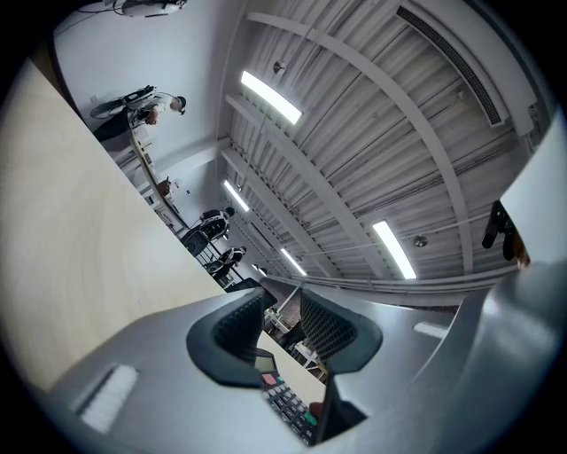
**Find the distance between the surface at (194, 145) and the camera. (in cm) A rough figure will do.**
285

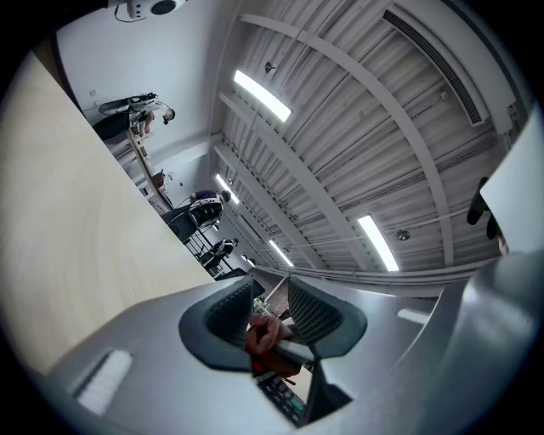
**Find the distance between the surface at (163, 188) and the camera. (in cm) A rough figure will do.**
156

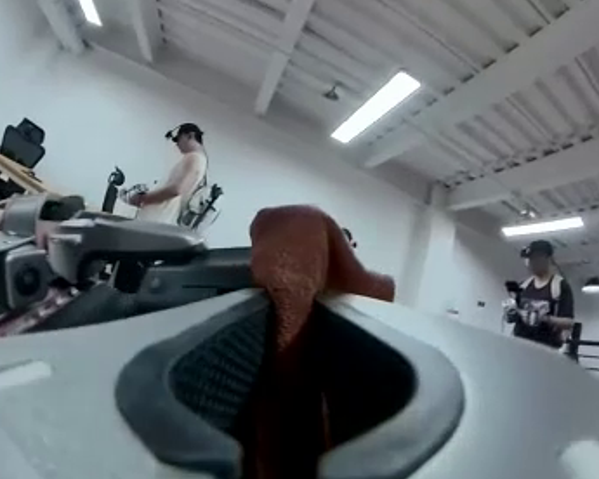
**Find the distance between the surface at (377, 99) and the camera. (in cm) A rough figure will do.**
186

